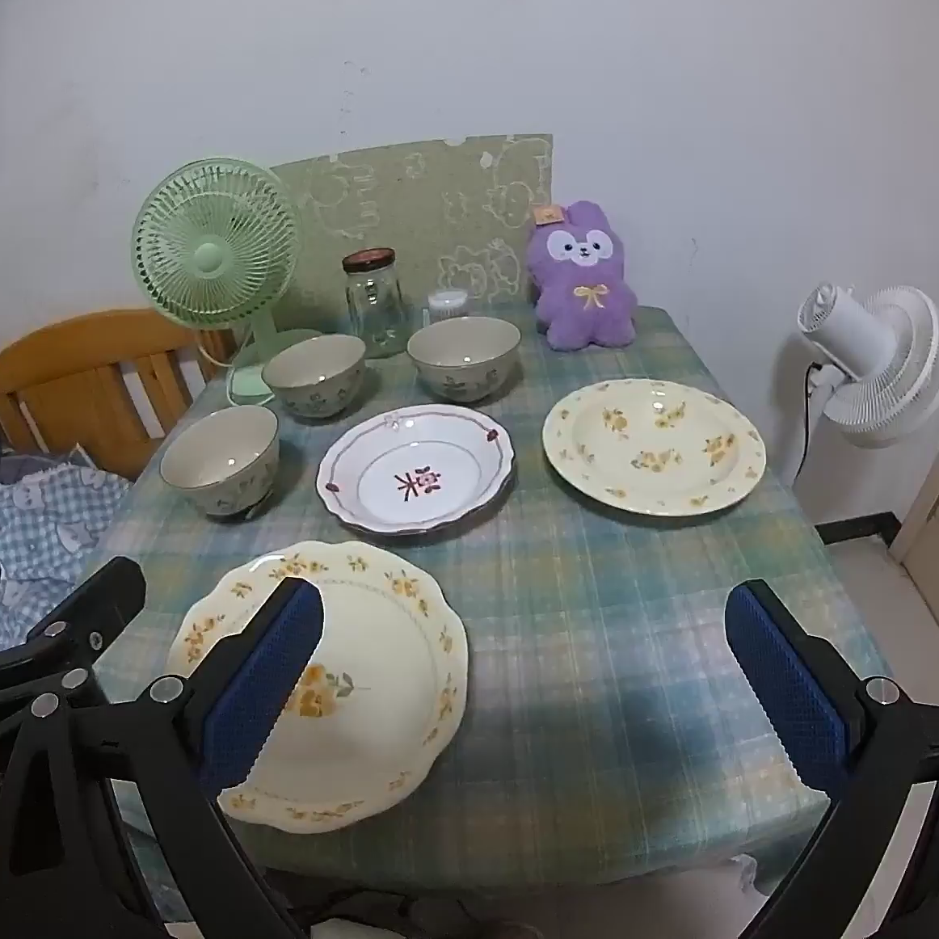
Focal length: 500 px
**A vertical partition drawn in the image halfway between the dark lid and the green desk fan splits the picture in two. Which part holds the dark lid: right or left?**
Right

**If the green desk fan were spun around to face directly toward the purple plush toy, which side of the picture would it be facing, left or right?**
Right

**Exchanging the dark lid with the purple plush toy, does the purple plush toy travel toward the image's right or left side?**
Left

